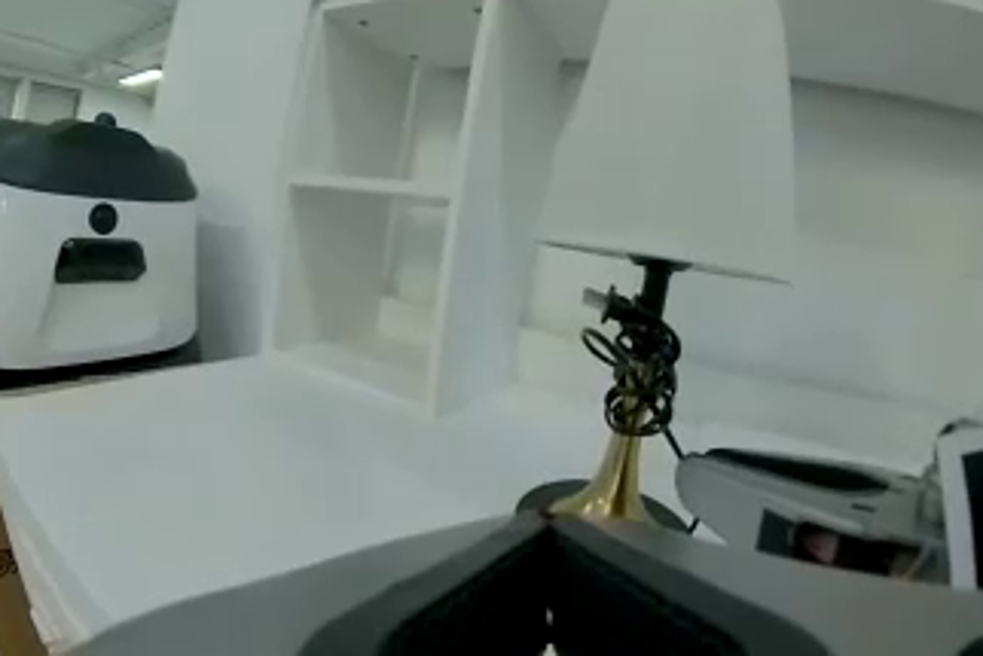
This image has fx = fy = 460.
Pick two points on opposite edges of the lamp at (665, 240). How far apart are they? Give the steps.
True span ≈ 13.1 cm
Edge pixels: (538, 233), (791, 247)
Span in the image = √((791 - 538)² + (247 - 233)²) = 253 px
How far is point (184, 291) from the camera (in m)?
0.82
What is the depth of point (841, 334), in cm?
56.9
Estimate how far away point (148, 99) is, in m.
4.72
